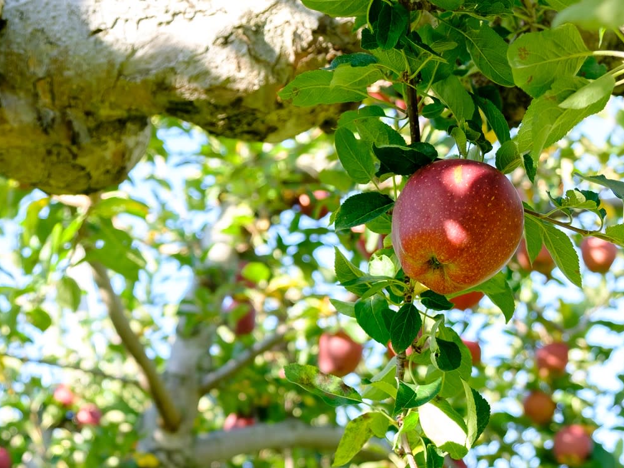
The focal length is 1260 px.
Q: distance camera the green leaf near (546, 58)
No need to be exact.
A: Approx. 774 millimeters.
